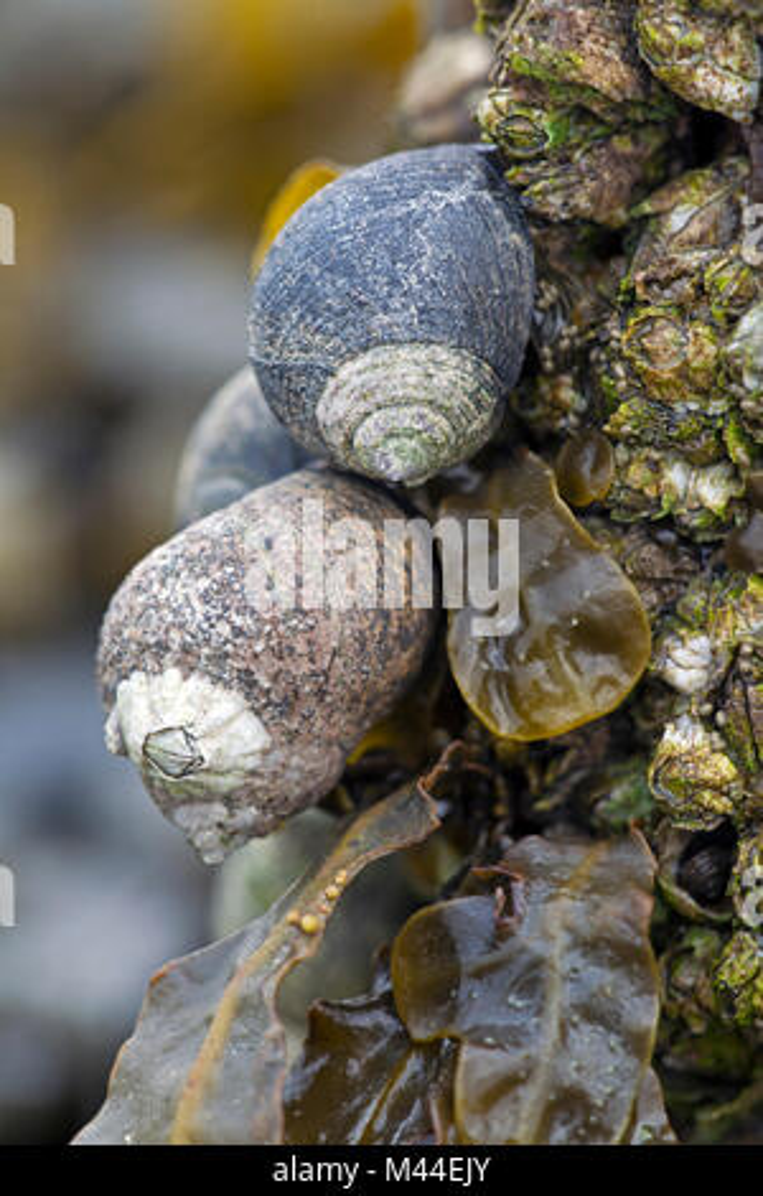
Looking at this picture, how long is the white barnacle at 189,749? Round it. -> Roughly 1cm
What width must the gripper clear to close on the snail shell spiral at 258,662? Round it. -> Roughly 2cm
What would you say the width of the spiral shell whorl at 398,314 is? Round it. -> Roughly 2cm
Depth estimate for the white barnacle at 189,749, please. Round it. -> Roughly 9cm
